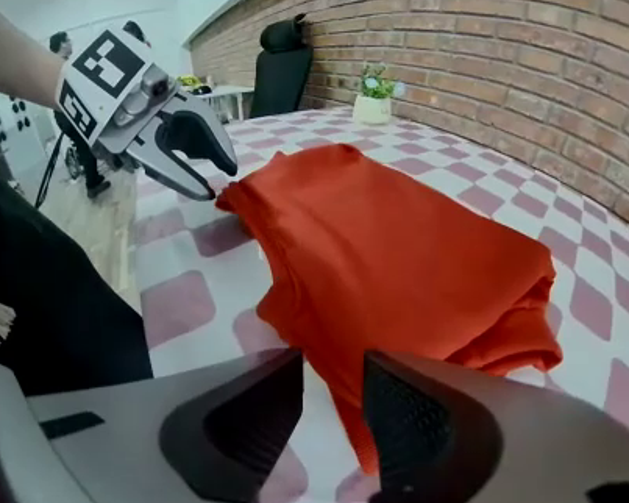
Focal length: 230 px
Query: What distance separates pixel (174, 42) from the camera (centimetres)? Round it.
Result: It's roughly 263cm from the lens.
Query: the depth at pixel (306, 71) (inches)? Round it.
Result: Approximately 34in.
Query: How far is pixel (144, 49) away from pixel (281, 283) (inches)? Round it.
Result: About 10in, straight-line.
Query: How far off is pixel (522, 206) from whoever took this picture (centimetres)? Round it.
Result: Pixel (522, 206) sits about 31cm away.
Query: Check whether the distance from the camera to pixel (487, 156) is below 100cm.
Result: yes
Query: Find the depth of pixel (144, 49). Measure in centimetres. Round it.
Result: 15cm, roughly.
